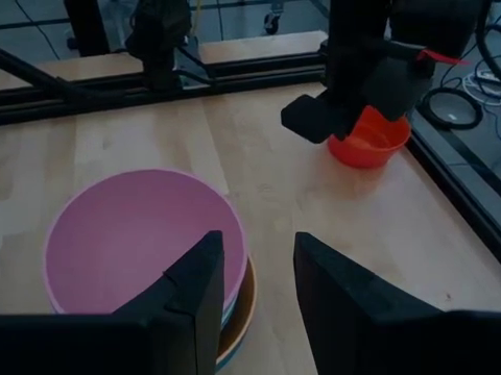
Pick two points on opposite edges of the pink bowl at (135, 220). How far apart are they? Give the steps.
True size ≈ 14.8 cm
Opposite edges: (46, 244), (243, 237)
Size in the image = √((243 - 46)² + (244 - 237)²) = 197 px
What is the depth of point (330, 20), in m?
0.346
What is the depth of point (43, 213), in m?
0.459
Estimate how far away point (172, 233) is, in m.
0.320
